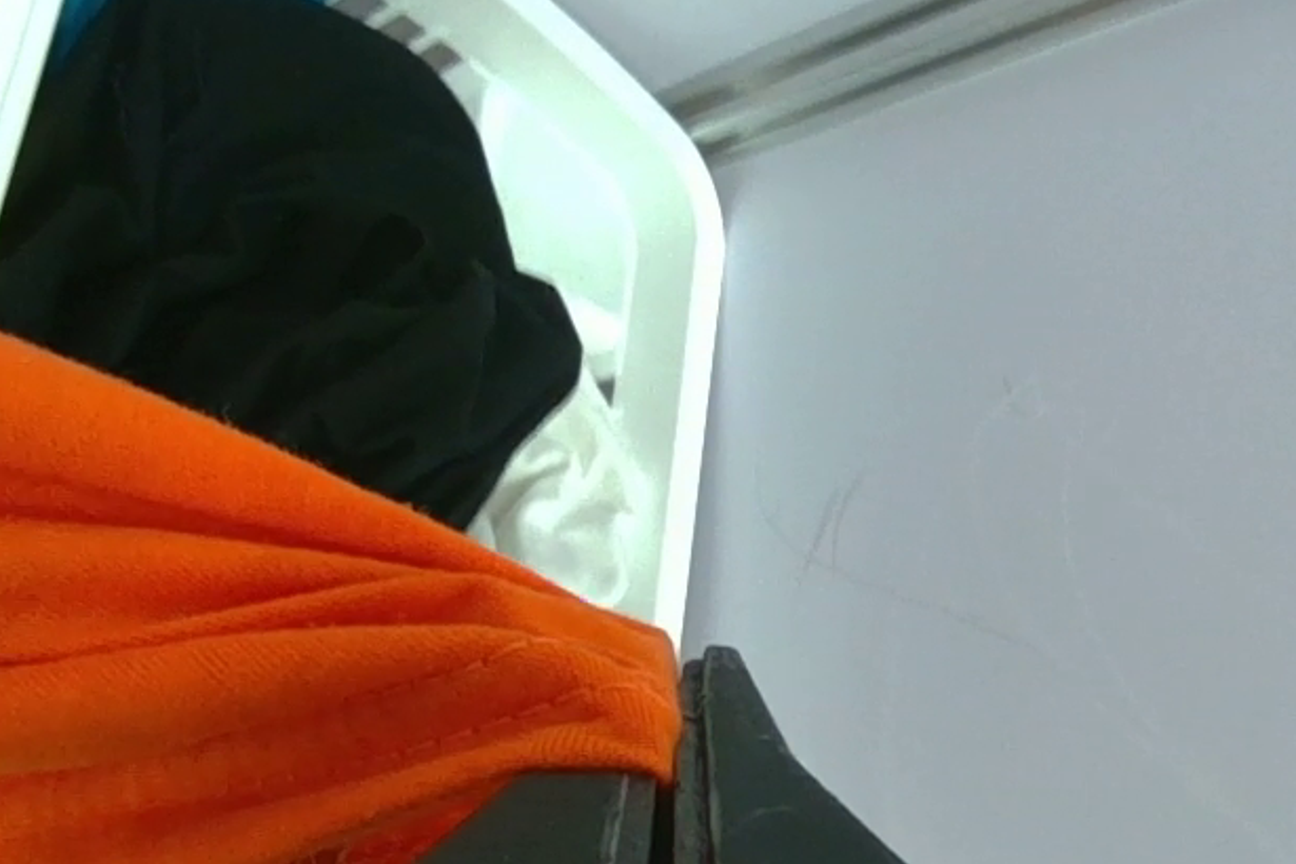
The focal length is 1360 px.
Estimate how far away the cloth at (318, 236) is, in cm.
39.7
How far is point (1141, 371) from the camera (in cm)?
46.1
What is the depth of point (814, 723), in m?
0.521
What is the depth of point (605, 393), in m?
0.601
